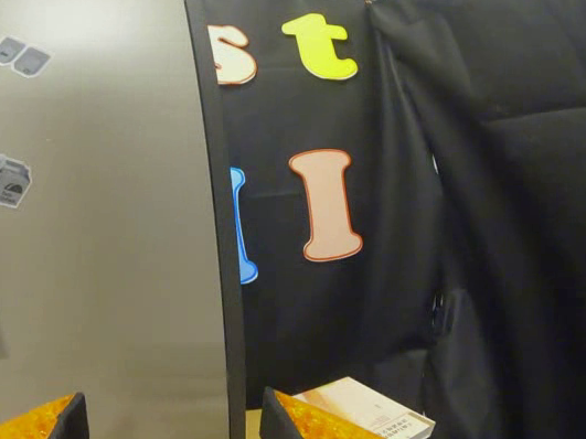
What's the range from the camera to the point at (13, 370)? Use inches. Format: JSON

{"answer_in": 7.3}

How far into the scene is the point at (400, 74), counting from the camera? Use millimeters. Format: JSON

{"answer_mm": 958}

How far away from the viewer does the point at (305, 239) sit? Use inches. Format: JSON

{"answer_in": 32.8}

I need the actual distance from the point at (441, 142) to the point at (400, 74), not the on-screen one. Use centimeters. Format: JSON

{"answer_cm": 28.6}

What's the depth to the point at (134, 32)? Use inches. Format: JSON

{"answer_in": 9.2}

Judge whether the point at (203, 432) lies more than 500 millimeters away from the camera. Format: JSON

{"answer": false}

